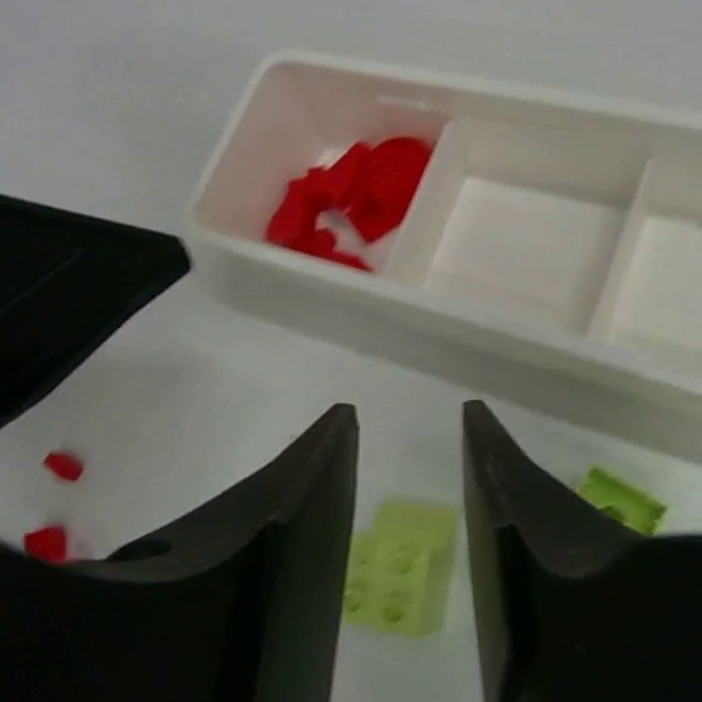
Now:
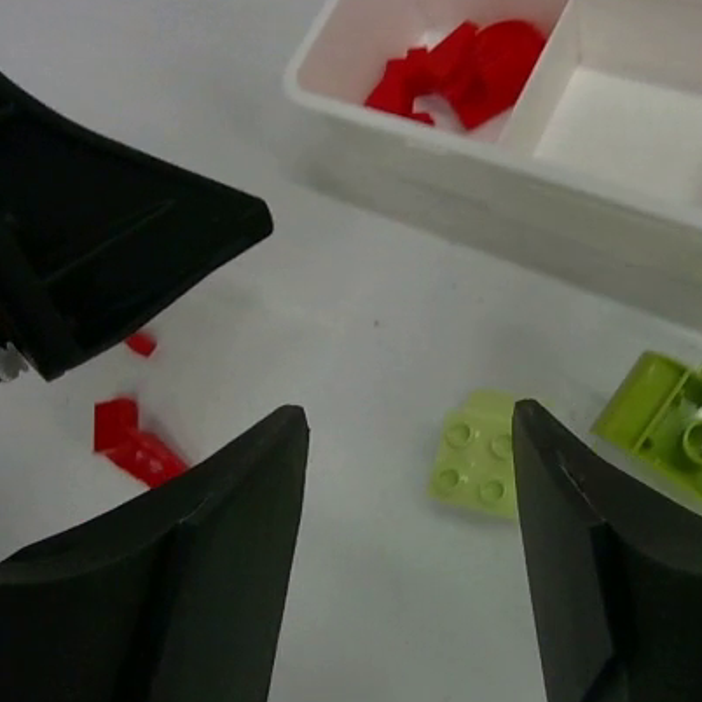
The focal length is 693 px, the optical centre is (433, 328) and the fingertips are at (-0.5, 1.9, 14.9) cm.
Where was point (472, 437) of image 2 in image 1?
[375, 555]
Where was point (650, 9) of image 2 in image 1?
[521, 130]
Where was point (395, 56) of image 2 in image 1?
[296, 177]
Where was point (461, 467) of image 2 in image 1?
[366, 587]
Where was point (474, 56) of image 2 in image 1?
[367, 175]
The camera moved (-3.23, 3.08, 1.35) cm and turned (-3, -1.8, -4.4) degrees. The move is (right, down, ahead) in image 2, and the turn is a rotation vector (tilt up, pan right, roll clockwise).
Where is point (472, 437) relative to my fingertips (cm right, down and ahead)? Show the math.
Match in image 1: (375, 555)
Lens distortion: small
Without the rotation = (375, 555) rotated by (3, 1.8, 4.4) degrees = (382, 511)
Parallax in x = 382 - 472 = -90 px
Pixels from centre = 382 - 433 = -51 px
Depth = (focal length × move right - pixels from centre × move ahead) / parallax = (693 × (-3.23) - (-51) × 1.35) / (-90) = (-2238.39 - (-68.85)) / (-90) = -2169.54 / (-90) = 24.1 cm
Right of the camera = (x - centre x) × depth / focal length = (472 - 433) × 24.1 / 693 = 1.4 cm
Down from the camera = (y - centre y) × depth / focal length = (437 - 328) × 24.1 / 693 = 3.8 cm
From the fingertips = (right, down, depth) - fingertips = (1.4, 3.8, 24.1) - (-0.5, 1.9, 14.9) = (1.9, 1.9, 9.2) cm
If I closed now, would that point be between the fingertips? no
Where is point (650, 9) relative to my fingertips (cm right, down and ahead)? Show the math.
Match in image 1: (521, 130)
Lens distortion: small
Without the rotation = (521, 130) rotated by (3, 1.8, 4.4) degrees = (562, 97)
Parallax in x = 562 - 650 = -88 px
Pixels from centre = 562 - 433 = 129 px
Depth = (focal length × move right - pixels from centre × move ahead) / parallax = (693 × (-3.23) - 129 × 1.35) / (-88) = (-2238.39 - 174.15) / (-88) = -2412.54 / (-88) = 27.4 cm
Right of the camera = (x - centre x) × depth / focal length = (650 - 433) × 27.4 / 693 = 8.6 cm
Down from the camera = (y - centre y) × depth / focal length = (9 - 328) × 27.4 / 693 = -12.6 cm
From the fingertips = (right, down, depth) - fingertips = (8.6, -12.6, 27.4) - (-0.5, 1.9, 14.9) = (9.1, -14.5, 12.5) cm
If I closed now, would that point be between the fingertips? no
